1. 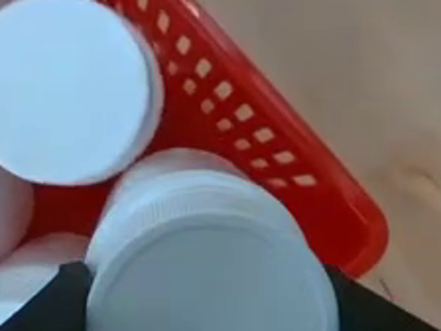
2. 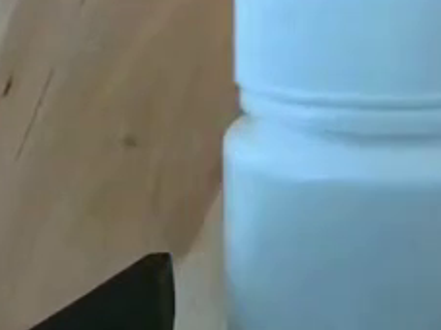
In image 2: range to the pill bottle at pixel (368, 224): 0.079 metres
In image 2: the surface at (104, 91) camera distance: 0.110 metres
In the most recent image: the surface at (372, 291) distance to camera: 0.082 metres
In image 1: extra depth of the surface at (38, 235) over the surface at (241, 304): 0.094 metres
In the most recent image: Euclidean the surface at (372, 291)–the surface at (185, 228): 0.044 metres
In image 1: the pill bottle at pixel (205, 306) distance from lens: 0.087 metres
